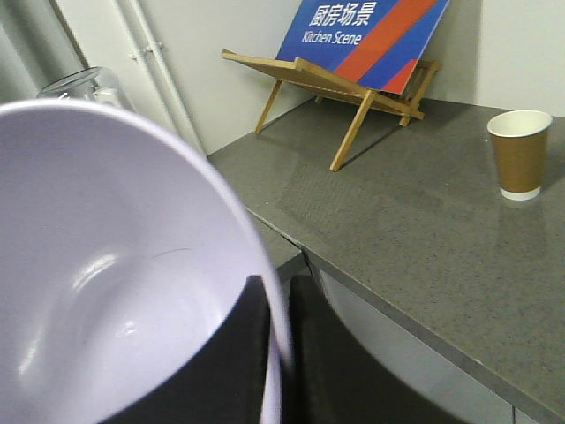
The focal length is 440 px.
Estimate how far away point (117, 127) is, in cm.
13.0
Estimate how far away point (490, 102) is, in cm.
105.0
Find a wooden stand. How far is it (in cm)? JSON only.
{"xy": [301, 72], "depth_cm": 91.9}
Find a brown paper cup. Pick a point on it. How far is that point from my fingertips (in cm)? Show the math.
Where the fingertips would meet: pixel (279, 305), depth ≈ 12.0 cm
Brown paper cup: pixel (518, 132), depth ≈ 73.9 cm
Ahead = object depth − fingertip depth = 73.9 − 12.0 = 61.9 cm
Right of the fingertips ≈ 39.8 cm
Down from the fingertips ≈ -13.6 cm
Total distance = √(ahead² + right² + down²) = √(61.9² + 39.8² + (-13.6)²) = 74.8 cm
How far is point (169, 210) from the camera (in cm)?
16.0
